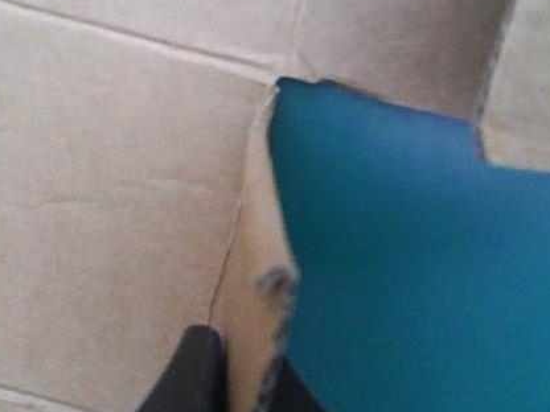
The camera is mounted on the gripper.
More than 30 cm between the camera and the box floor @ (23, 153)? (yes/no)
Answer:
no
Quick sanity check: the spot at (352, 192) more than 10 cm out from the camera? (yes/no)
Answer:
yes
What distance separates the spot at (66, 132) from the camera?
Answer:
14.8 cm
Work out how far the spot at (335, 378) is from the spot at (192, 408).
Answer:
8.2 cm
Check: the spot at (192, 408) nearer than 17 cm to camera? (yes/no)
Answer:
yes
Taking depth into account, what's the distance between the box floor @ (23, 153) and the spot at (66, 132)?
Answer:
1.2 cm
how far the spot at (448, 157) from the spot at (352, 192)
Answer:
2.2 cm
